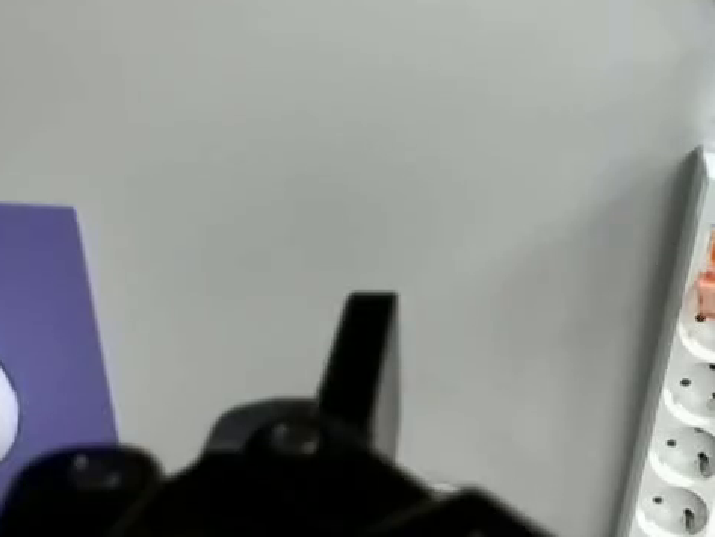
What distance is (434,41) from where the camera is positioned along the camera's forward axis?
0.558 meters

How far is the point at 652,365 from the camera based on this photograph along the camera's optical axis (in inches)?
24.27

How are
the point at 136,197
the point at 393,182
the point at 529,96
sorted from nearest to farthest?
the point at 529,96
the point at 393,182
the point at 136,197

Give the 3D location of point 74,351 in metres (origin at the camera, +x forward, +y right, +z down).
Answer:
(0.714, -0.171, 0.050)

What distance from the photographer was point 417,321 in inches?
25.43

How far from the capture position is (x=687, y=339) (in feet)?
1.866

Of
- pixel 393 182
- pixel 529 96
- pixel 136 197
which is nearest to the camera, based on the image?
pixel 529 96

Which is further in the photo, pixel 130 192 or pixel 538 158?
pixel 130 192

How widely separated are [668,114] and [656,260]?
0.282ft

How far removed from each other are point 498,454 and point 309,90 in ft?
0.833

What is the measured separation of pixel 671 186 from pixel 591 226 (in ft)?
0.159

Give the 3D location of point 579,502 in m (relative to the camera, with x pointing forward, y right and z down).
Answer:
(0.686, 0.139, 0.146)

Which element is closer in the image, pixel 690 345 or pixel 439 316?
pixel 690 345

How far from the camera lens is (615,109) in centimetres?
55.2

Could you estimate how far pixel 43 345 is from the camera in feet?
2.351

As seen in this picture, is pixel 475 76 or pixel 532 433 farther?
pixel 532 433

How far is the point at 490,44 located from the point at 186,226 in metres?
0.209

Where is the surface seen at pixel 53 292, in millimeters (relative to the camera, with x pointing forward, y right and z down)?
(694, -179, 14)

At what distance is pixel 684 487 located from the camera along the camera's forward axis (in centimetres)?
60.9

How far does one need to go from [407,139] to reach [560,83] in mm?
88

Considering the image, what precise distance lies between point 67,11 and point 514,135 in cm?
24.2

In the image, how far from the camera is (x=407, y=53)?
564 millimetres

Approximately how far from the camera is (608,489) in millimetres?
676
